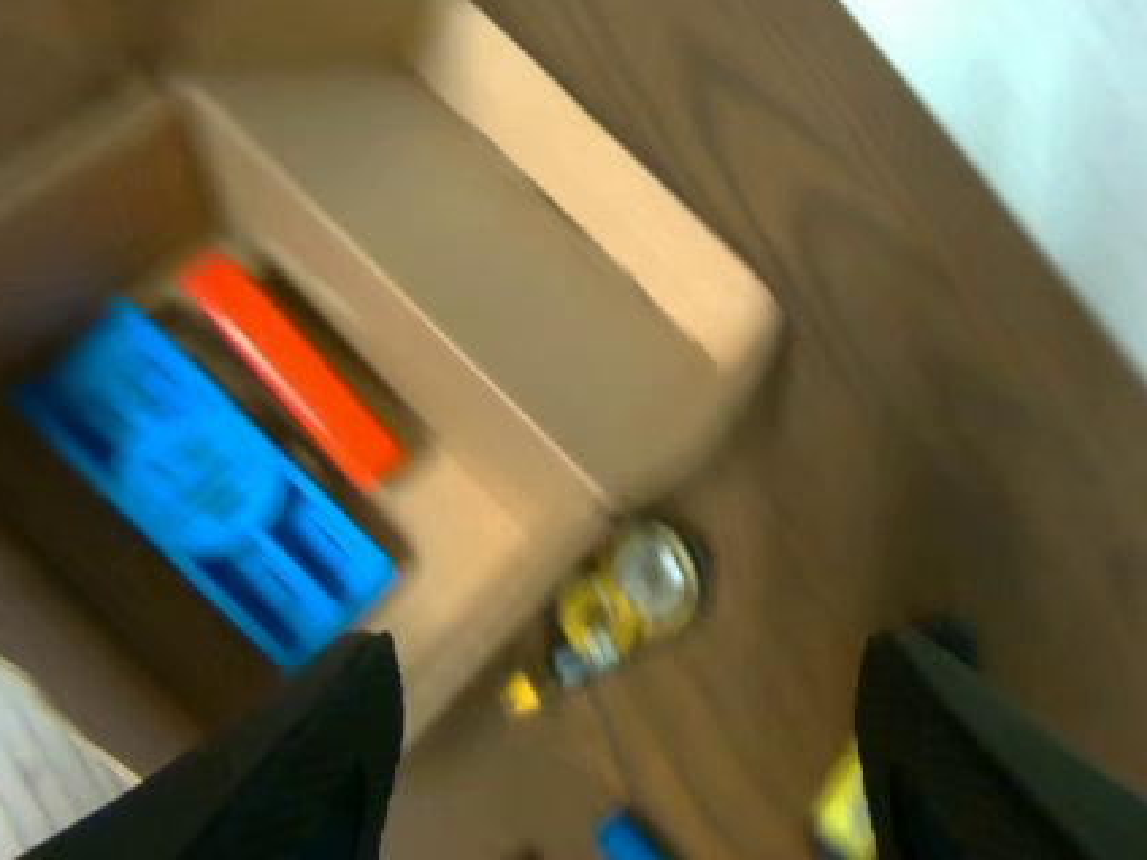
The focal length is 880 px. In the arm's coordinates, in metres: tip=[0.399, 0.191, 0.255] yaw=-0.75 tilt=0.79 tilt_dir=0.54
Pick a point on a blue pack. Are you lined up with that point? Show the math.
Blue pack: at (128, 409)
Where the gripper would land if lowered straight down: (453, 670)
Offset right in the picture ≈ -0.118 m
Offset up in the picture ≈ 0.087 m
Picture right, in the arm's axes = (cos(yaw), sin(yaw)) = (cos(-0.75), sin(-0.75)) = (0.732, -0.682)
Picture up, in the arm's axes = (-sin(yaw), cos(yaw)) = (0.682, 0.732)
Move = offset right · picture right + offset up · picture up = -0.118 · (0.732, -0.682) + 0.087 · (0.682, 0.732) = (-0.027, 0.144) m
Target = tip + move = (0.399, 0.191) + (-0.027, 0.144) = (0.372, 0.335) m
Length of the move = √((-0.027)² + 0.144²) = 0.147 m
Lined up (within 0.02 m)? 0.147 ≥ 0.02, so no
